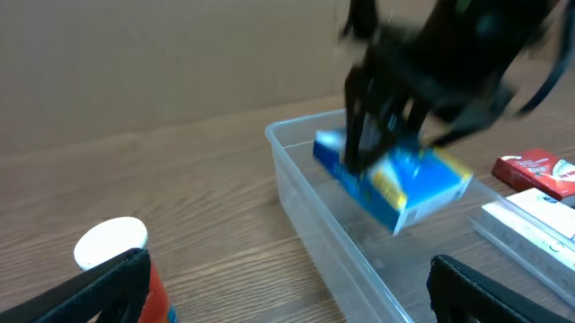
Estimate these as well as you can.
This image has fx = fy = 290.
- To reach the white cap at (119,234) from the image centre, should the gripper move away from or towards the image's right edge?
- Away from.
- Would turning the camera right reduce the error in centring the red box at (534,170)?
- Yes.
